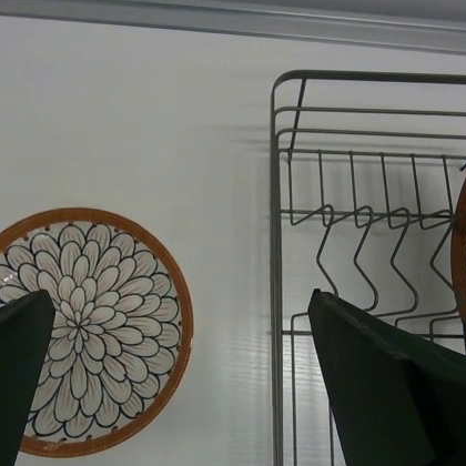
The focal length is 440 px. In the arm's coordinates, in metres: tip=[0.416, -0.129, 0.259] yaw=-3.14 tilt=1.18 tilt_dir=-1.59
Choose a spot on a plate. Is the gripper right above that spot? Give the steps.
Plate: at (117, 360)
Spot straight below the gripper: (179, 349)
Error right in the picture ≈ -0.054 m
Error up in the picture ≈ -0.007 m
Picture right, in the arm's axes = (cos(yaw), sin(yaw)) = (cos(-3.14), sin(-3.14)) = (-1.000, -0.002)
Picture up, in the arm's axes = (-sin(yaw), cos(yaw)) = (0.002, -1.000)
Move = error right × picture right + error up × picture up = -0.054 × (-1.000, -0.002) + (-0.007) × (0.002, -1.000) = (0.054, 0.007) m
Goal = tip + move = (0.416, -0.129) + (0.054, 0.007) = (0.470, -0.122) m
Length of the move = √(0.054² + 0.007²) = 0.054 m
Lined up (within 0.02 m)? 0.054 ≥ 0.02, so no
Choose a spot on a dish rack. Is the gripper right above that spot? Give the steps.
Dish rack: at (373, 149)
Spot straight below the gripper: (179, 349)
Error right in the picture ≈ 0.196 m
Error up in the picture ≈ 0.198 m
Picture right, in the arm's axes = (cos(yaw), sin(yaw)) = (cos(-3.14), sin(-3.14)) = (-1.000, -0.002)
Picture up, in the arm's axes = (-sin(yaw), cos(yaw)) = (0.002, -1.000)
Move = error right × picture right + error up × picture up = 0.196 × (-1.000, -0.002) + 0.198 × (0.002, -1.000) = (-0.196, -0.198) m
Goal = tip + move = (0.416, -0.129) + (-0.196, -0.198) = (0.220, -0.327) m
Length of the move = √((-0.196)² + (-0.198)²) = 0.279 m
Lined up (within 0.02 m)? 0.279 ≥ 0.02, so no
